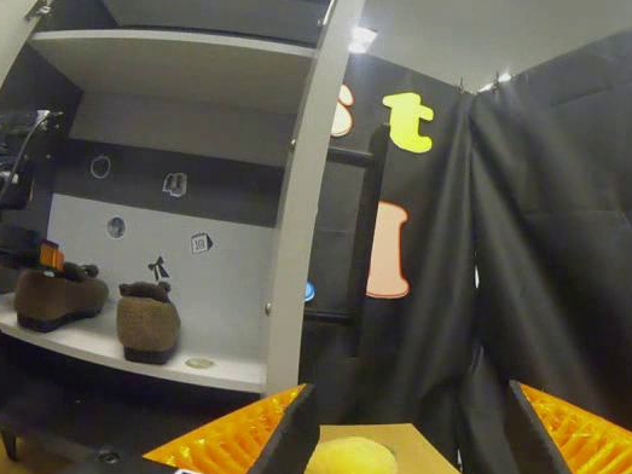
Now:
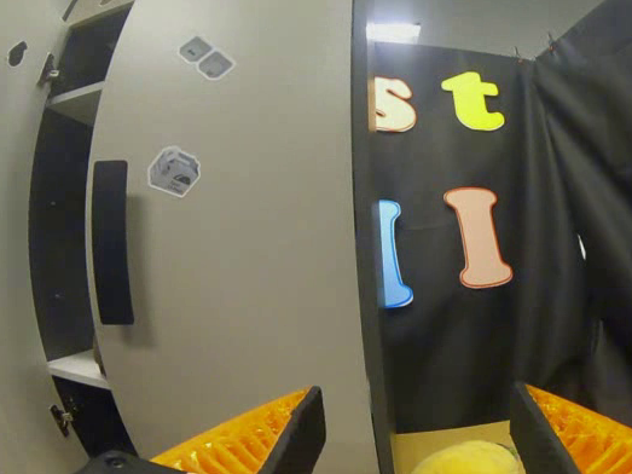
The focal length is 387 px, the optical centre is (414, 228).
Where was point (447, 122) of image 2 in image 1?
[379, 136]
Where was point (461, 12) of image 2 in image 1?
[419, 34]
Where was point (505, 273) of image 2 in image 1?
[402, 288]
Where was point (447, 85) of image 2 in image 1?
[388, 100]
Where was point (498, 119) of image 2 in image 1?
[426, 143]
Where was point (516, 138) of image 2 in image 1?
[438, 164]
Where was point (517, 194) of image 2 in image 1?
[427, 216]
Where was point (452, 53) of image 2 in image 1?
[401, 71]
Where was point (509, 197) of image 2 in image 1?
[419, 218]
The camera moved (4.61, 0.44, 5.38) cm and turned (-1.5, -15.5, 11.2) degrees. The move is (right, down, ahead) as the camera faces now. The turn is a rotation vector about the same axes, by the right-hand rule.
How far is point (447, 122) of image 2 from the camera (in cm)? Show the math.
Same point in image 1: (379, 136)
Lens distortion: too large to triangulate
Estimated depth ≈ 114.2 cm
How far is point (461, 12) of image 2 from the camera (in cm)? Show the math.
Same point in image 1: (419, 34)
Lens distortion: too large to triangulate
Estimated depth ≈ 141.6 cm
